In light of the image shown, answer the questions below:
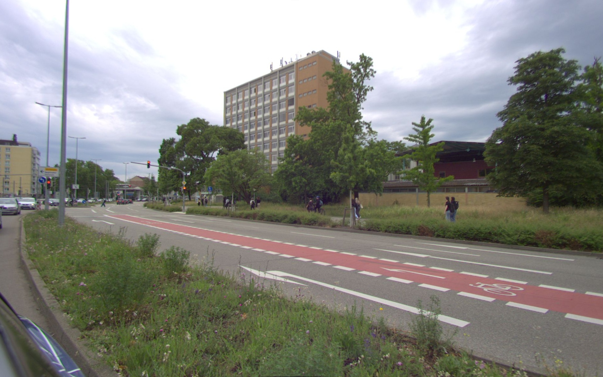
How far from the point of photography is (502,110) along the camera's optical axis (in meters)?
23.0

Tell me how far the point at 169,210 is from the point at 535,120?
3920 centimetres

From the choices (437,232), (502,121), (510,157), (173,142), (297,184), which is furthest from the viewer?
(173,142)

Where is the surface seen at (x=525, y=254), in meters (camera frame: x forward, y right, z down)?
(9.96, 7.28, 2.06)

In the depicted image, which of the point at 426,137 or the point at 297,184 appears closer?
the point at 426,137

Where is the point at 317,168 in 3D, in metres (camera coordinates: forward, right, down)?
(31.97, 2.09, -1.88)

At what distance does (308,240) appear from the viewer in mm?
12818

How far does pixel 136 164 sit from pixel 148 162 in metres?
1.23

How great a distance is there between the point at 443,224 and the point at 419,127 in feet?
46.5

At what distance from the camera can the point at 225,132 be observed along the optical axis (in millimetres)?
73390

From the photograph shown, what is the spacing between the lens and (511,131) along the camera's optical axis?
20475 mm

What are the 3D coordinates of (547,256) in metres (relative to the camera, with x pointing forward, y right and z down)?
(9.60, 7.68, 2.06)

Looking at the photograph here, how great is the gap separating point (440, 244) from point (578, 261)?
4262mm

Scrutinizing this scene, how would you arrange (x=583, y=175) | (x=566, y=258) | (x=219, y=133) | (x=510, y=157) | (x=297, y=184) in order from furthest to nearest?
(x=219, y=133) > (x=297, y=184) > (x=510, y=157) > (x=583, y=175) > (x=566, y=258)

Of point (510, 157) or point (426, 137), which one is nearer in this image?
point (510, 157)

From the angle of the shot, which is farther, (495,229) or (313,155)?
(313,155)

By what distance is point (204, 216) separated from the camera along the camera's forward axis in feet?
102

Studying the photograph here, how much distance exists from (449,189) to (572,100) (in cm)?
2003

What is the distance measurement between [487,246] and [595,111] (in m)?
19.4

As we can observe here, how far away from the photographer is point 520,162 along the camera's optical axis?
20.1 meters

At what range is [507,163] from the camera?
21634 mm

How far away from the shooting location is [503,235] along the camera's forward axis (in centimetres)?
1204

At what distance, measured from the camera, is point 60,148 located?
13255mm
